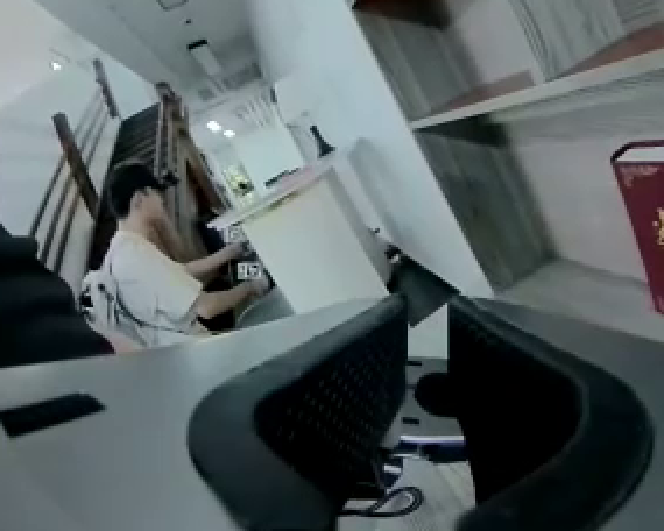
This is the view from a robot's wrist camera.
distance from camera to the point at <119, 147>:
501 cm
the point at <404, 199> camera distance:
129 cm
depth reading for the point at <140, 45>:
303 cm
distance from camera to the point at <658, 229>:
27 cm
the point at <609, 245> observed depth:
41 cm
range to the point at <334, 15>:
87 cm
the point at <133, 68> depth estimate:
312 cm
